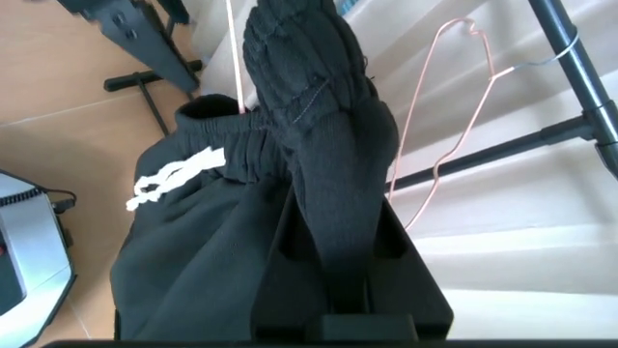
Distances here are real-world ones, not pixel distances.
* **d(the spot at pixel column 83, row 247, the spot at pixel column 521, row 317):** 50.5 inches
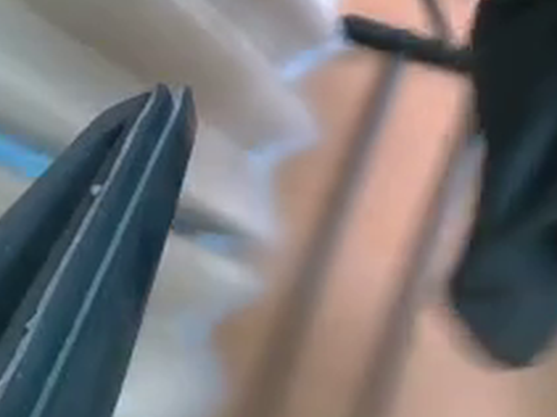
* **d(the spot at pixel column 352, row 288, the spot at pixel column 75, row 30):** 26.7 inches
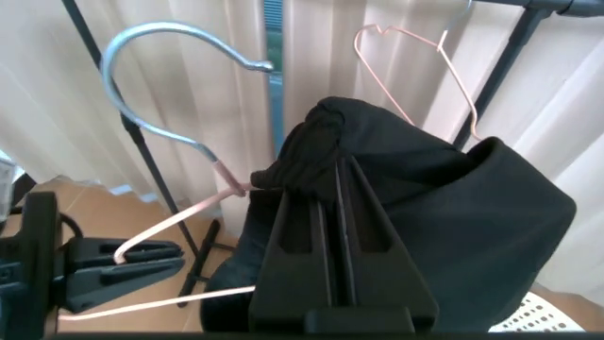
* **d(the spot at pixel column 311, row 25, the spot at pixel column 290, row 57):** 3.6 inches
